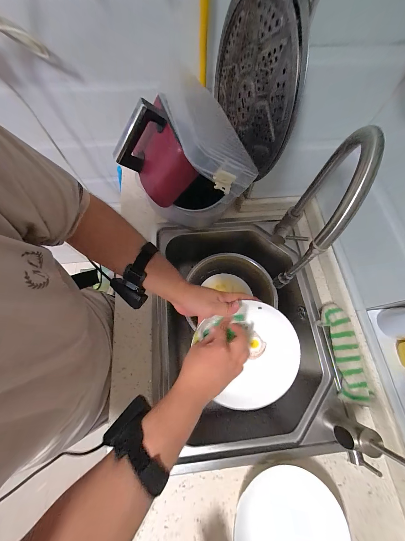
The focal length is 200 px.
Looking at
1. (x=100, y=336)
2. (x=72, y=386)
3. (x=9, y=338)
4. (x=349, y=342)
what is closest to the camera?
(x=9, y=338)

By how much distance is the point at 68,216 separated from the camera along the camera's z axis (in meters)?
0.29

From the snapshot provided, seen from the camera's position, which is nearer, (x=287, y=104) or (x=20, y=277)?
(x=20, y=277)

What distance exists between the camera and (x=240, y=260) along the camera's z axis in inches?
27.36

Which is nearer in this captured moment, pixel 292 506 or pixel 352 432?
pixel 352 432

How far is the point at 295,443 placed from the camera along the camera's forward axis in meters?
0.43

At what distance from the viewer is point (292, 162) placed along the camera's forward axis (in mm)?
516

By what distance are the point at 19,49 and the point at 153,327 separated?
2.144 ft

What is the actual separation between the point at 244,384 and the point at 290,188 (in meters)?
0.53

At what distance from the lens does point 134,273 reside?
0.34m

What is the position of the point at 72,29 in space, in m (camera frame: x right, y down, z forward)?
(-0.289, -0.535, 0.447)

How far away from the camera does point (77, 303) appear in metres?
0.33

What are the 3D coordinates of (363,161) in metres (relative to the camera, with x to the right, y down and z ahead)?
(0.202, -0.136, 0.252)

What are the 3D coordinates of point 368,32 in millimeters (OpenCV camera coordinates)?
(243, -350, 295)

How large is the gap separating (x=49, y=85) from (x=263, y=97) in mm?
532

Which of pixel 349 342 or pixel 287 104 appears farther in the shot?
pixel 349 342

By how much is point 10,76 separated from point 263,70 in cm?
60.0

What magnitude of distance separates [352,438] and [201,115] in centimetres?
79.4

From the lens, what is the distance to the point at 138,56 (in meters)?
0.46

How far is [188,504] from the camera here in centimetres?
40.0

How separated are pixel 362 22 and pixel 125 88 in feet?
1.70

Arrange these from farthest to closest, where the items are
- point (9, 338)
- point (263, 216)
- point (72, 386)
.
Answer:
point (263, 216)
point (72, 386)
point (9, 338)

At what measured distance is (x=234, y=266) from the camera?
717 mm
